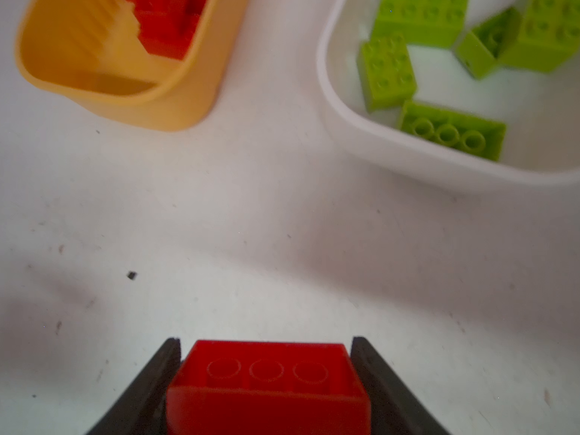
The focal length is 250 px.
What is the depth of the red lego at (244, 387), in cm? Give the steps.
Physical size ≈ 5.0 cm
Endpoints: (168, 387), (363, 387)
Apparent size = 363 - 168 = 195 px
Distance from the camera = focal length · physical size / apparent size = 250 · 5.0 / 195 = 6.4 cm
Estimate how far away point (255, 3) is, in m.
0.25
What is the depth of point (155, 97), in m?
0.17
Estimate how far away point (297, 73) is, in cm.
22.7
